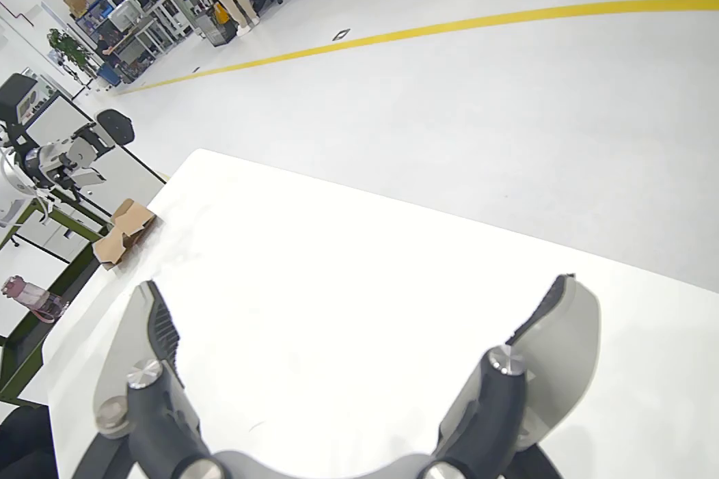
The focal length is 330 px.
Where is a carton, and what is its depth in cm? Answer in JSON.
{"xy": [132, 219], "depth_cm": 69.7}
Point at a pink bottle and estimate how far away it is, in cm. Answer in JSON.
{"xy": [48, 306], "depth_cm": 101.3}
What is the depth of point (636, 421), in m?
0.198
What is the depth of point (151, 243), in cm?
67.0
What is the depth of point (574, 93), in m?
1.127
